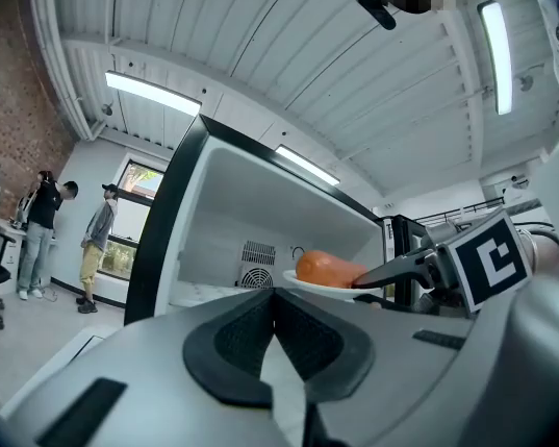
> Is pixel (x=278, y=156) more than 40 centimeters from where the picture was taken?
Nope
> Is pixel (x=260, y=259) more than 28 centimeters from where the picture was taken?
Yep
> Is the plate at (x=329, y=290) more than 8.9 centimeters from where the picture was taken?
Yep
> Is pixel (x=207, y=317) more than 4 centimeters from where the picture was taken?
Yep
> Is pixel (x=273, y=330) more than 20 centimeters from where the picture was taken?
Nope
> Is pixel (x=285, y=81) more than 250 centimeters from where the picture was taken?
Nope
